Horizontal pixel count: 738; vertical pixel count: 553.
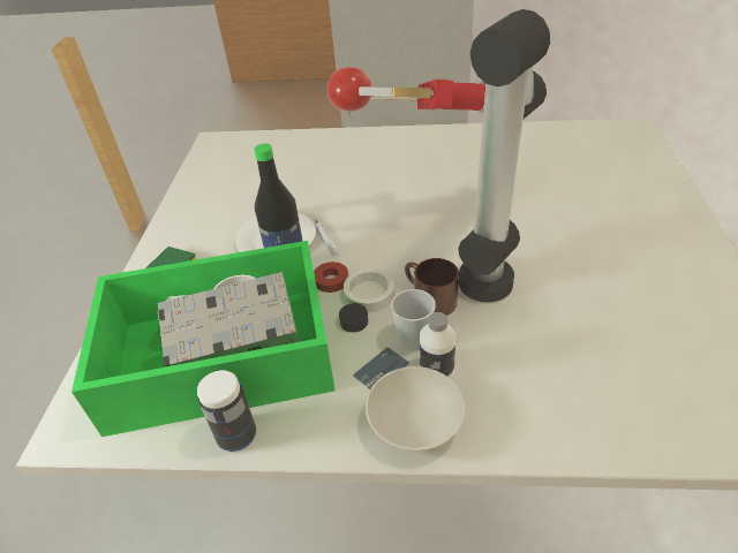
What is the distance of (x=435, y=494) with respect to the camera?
1.628 metres

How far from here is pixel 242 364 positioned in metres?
0.889

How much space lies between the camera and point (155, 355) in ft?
3.466

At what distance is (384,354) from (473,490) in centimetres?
80.5

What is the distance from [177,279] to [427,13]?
1868mm

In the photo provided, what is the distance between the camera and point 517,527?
5.075 feet

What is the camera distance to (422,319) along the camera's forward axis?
961 millimetres

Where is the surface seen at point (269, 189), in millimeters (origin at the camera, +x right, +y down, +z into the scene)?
(-174, -152, 1021)

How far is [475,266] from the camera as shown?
1063 mm

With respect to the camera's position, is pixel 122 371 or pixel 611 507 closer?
pixel 122 371

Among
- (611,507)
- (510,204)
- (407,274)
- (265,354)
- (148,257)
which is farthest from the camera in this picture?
(611,507)

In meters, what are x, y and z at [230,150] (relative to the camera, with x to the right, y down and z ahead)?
(-0.379, -0.344, 1.595)

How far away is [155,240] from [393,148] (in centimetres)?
64.7

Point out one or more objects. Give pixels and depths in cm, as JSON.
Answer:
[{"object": "mug", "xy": [436, 277], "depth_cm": 111.9}, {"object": "card", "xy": [379, 366], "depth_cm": 100.5}, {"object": "bowl", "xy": [415, 408], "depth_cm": 93.4}]

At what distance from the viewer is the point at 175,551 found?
5.119 feet

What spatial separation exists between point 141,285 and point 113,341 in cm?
11.0

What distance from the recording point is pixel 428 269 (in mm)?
1103
